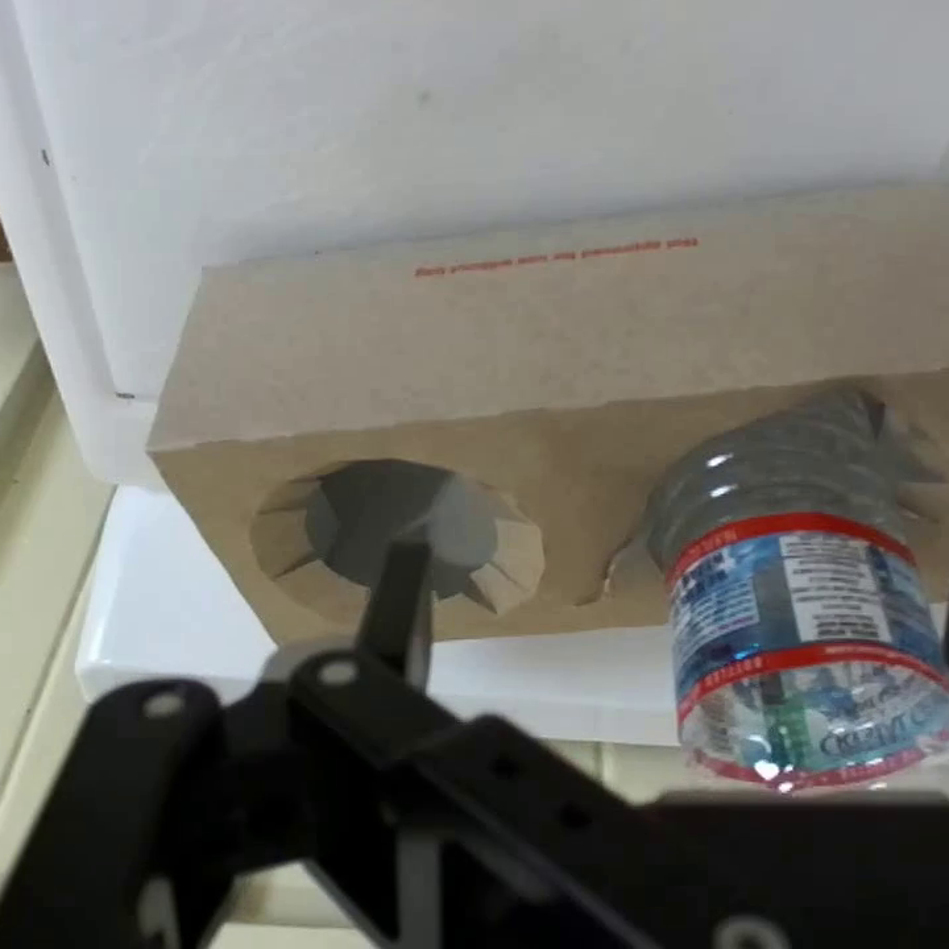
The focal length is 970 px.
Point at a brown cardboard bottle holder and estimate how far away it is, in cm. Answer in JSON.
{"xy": [529, 360], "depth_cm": 24.5}
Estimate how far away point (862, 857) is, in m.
0.088
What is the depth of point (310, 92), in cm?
25.4
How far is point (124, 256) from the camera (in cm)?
29.7
